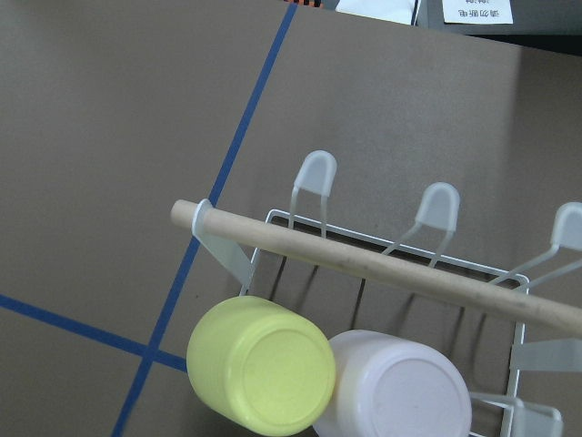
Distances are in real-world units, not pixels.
distance between point (370,158) and point (34,289)	13.3 inches
proximity winner point (242,16) vs point (370,158)	point (370,158)
point (135,228) distance from viewpoint	15.8 inches
point (503,394) vs point (279,16) nearer	point (503,394)
point (34,289) depth from viewpoint	15.3 inches
point (279,16) to point (46,364) dist	16.6 inches
